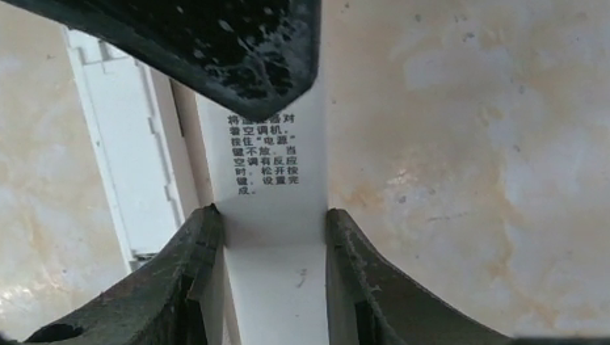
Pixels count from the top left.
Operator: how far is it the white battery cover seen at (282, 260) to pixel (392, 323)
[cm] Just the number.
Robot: 7.8
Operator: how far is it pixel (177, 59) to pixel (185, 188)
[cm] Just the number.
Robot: 15.3
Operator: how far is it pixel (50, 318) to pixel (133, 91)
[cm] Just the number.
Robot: 12.9
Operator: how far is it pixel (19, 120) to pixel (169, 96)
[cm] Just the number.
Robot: 7.3
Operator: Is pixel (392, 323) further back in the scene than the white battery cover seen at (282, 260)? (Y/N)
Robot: N
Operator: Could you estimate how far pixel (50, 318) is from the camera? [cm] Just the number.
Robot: 26.4
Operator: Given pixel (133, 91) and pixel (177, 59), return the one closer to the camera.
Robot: pixel (177, 59)
